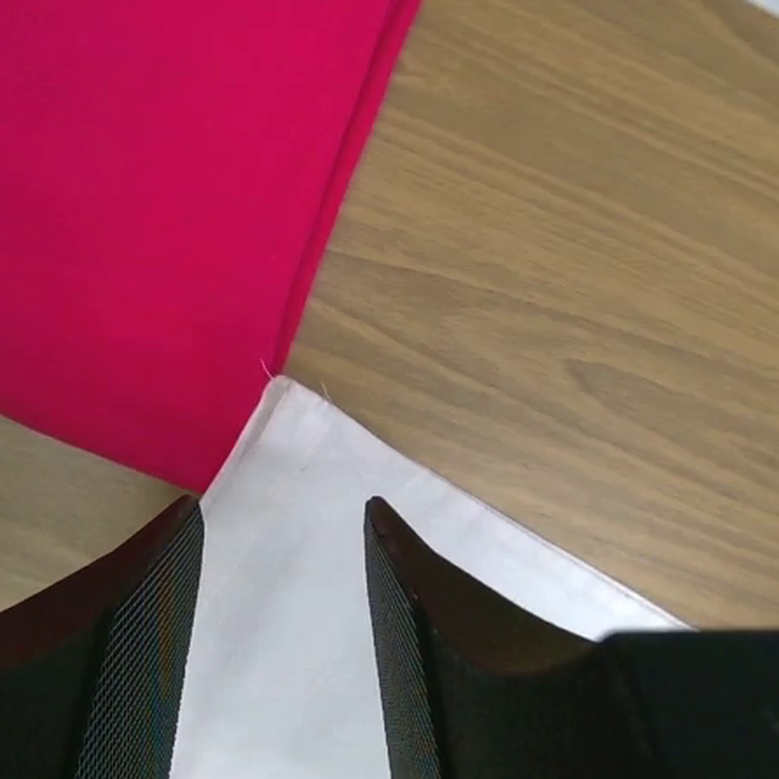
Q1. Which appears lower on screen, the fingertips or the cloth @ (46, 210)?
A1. the fingertips

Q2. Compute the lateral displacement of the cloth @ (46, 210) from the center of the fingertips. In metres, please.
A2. left 0.065

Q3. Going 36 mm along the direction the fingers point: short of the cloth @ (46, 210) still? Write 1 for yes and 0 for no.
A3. 1

